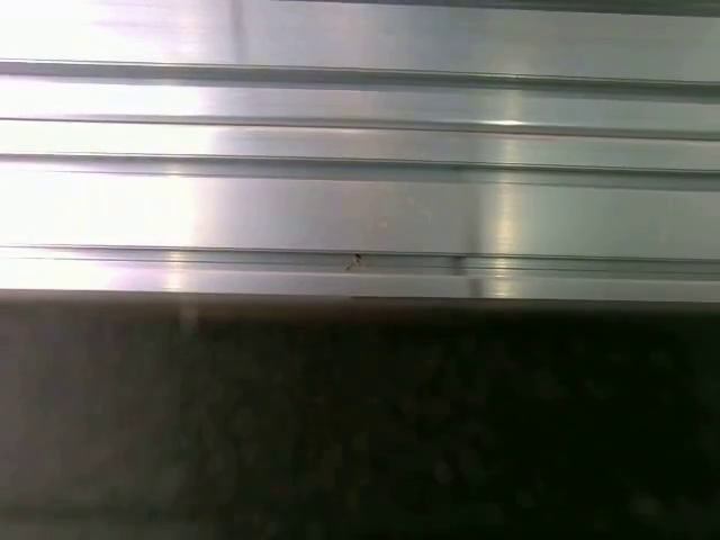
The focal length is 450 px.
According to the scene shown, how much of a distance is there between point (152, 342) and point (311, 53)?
13.0cm

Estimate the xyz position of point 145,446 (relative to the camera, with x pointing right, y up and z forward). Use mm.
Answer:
(-79, -63, 162)

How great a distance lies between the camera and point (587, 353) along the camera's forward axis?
16.8 centimetres

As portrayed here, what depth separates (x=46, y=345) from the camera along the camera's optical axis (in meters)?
0.164

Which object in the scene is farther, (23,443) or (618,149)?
(618,149)

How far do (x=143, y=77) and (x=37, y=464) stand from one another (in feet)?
0.510

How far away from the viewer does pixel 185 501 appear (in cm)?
16.0

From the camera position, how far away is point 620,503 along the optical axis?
0.540 feet

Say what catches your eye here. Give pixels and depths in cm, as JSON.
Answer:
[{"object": "slatted aluminium table", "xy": [360, 203], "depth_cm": 18.4}]

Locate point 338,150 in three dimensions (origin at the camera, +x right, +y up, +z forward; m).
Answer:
(-0.009, 0.051, 0.182)

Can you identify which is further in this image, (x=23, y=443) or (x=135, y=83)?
(x=135, y=83)

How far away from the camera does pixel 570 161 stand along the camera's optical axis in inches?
7.16

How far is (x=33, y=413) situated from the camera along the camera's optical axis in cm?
16.2

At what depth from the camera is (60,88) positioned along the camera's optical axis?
0.183m

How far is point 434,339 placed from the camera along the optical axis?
0.547 feet

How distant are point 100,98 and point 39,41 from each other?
33 millimetres

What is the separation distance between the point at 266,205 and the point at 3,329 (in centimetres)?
10.8
